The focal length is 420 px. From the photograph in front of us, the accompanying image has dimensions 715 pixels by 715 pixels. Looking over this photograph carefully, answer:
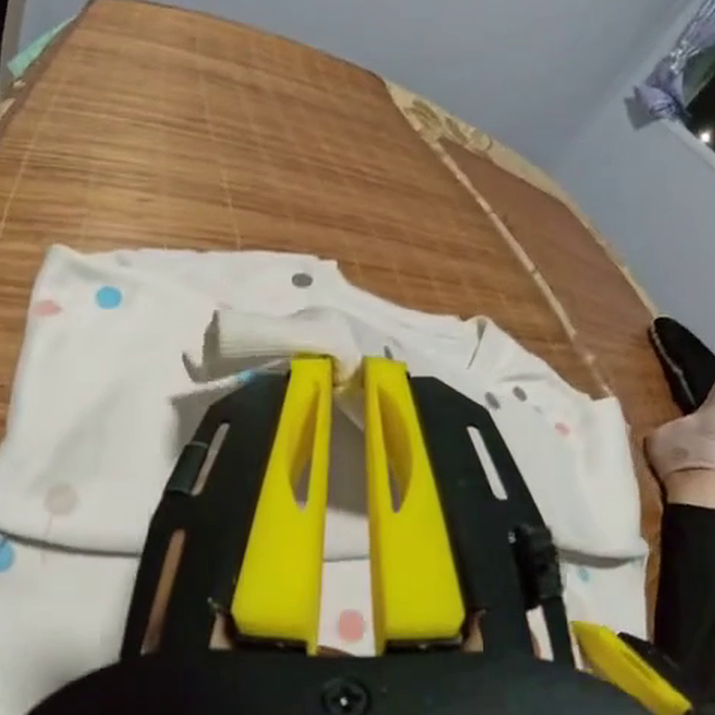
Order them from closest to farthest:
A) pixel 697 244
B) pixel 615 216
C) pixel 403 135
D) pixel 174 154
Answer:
1. pixel 174 154
2. pixel 403 135
3. pixel 697 244
4. pixel 615 216

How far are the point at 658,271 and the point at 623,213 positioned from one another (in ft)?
1.630

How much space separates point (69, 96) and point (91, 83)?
8.3cm

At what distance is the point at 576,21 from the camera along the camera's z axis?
6.635 ft

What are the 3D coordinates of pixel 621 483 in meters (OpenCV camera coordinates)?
(0.414, 0.193, 0.569)

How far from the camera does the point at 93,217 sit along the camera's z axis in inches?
15.77

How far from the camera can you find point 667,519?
1.985 feet

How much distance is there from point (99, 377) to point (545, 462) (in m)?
0.512

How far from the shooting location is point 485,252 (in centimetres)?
85.9

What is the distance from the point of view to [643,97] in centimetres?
228.1

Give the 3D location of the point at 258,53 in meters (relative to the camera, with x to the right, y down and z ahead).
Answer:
(-0.280, -0.882, 1.022)

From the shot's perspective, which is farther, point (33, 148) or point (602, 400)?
point (602, 400)

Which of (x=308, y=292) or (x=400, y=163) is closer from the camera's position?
(x=308, y=292)

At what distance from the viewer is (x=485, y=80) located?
2.268 meters

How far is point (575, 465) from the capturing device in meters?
0.551

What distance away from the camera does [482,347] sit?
600mm

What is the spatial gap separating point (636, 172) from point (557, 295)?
2379 mm

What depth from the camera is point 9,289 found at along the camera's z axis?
0.304m

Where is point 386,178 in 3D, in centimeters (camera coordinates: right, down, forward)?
(6.3, -37.8, 85.0)

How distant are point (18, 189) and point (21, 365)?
266 millimetres

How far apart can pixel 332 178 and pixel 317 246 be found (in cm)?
23.2

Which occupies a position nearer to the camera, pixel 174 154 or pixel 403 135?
pixel 174 154

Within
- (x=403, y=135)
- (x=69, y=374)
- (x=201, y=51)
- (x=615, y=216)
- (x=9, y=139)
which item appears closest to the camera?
(x=69, y=374)
